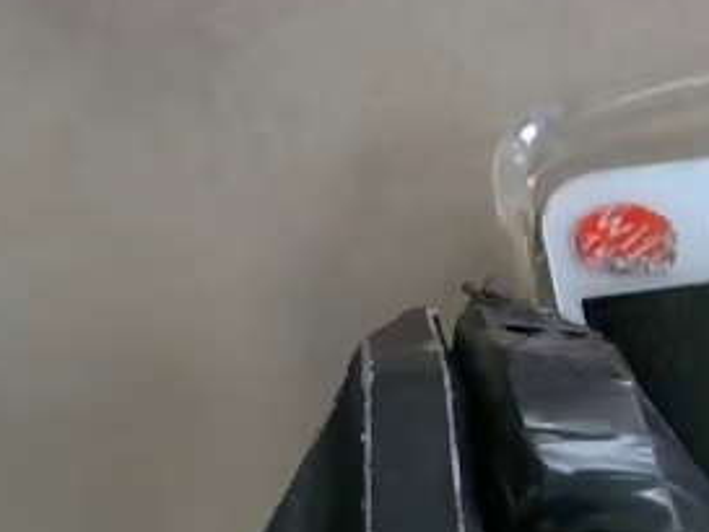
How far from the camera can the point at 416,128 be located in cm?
13.9

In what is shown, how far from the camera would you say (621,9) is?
0.142m

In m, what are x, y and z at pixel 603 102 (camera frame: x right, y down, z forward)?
(0.033, -0.022, 0.136)

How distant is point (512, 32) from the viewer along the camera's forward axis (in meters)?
0.143

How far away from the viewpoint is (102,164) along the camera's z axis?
0.145 m

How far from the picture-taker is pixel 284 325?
0.127m

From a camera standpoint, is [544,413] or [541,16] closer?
[544,413]

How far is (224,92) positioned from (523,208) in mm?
47

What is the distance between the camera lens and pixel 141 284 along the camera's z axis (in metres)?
0.134

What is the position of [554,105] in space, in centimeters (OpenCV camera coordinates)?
(2.7, -2.1, 13.7)

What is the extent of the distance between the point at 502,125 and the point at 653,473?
0.259 ft

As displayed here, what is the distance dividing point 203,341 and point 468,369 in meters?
0.054

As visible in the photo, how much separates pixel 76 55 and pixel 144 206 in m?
0.031

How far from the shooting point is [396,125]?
0.458 feet

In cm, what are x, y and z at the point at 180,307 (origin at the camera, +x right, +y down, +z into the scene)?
(-2.2, 0.5, 13.1)

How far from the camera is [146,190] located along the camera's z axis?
141mm

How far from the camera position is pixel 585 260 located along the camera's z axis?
0.117m

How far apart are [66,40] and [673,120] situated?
0.091 m
